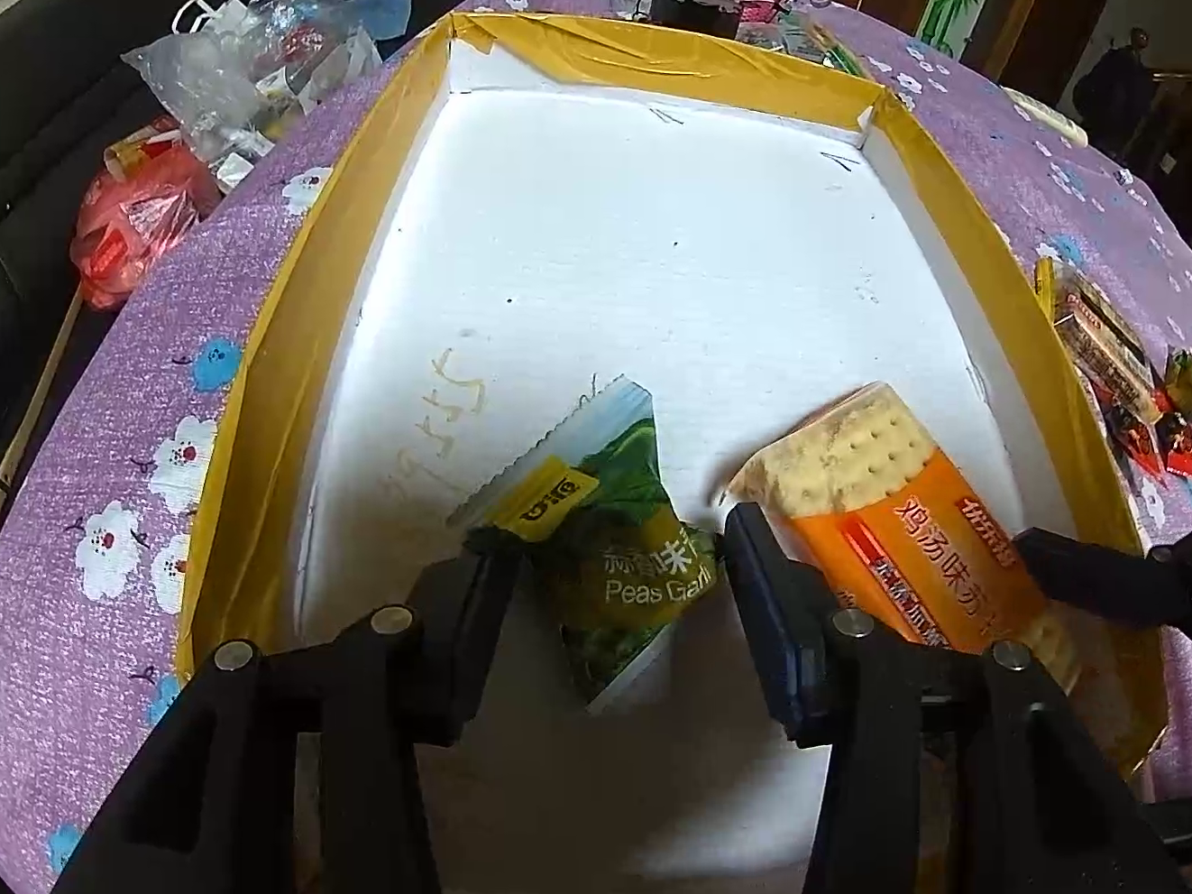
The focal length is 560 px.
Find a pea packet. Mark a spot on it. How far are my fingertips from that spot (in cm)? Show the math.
Where the fingertips would meet: pixel (619, 514), depth ≈ 13.1 cm
Pea packet: pixel (585, 506), depth ≈ 10.1 cm
Ahead = object depth − fingertip depth = 10.1 − 13.1 = -3.0 cm
Right of the fingertips ≈ -0.6 cm
Down from the fingertips ≈ -0.9 cm
Distance = √(ahead² + right² + down²) = √((-3.0)² + (-0.6)² + (-0.9)²) = 3.2 cm
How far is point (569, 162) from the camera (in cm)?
21.6
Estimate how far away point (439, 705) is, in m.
0.063
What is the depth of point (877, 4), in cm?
91.2
